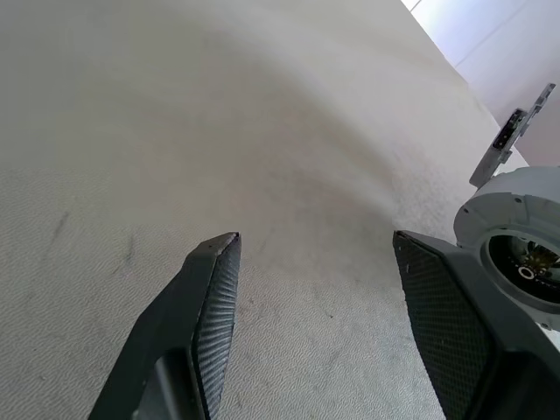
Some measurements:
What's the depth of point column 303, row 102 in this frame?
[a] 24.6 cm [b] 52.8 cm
a
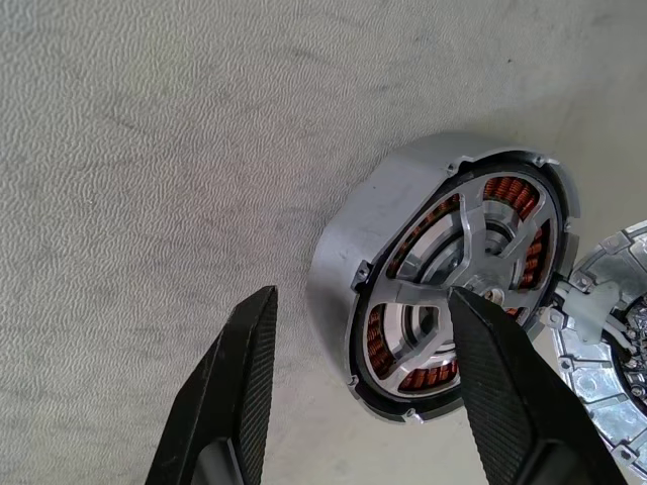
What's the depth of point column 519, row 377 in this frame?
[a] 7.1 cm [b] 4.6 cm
a
